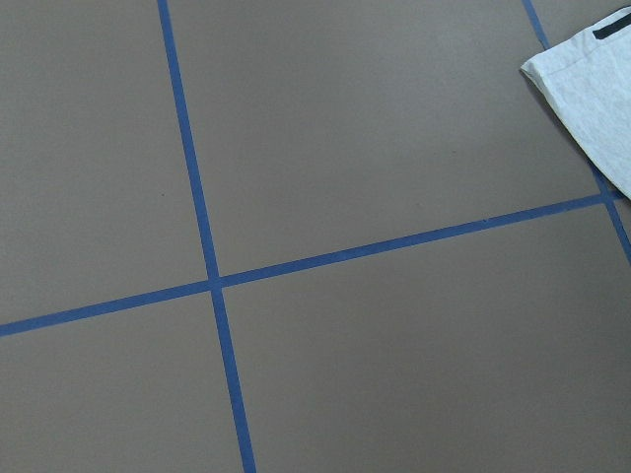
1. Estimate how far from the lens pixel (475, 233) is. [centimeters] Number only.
45.1
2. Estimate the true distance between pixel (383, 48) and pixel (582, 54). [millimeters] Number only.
223
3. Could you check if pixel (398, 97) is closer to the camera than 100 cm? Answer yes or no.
Yes.
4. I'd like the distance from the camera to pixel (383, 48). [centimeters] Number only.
49.3
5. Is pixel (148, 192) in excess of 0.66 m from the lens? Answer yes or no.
No.
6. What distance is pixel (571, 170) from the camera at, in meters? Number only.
0.476
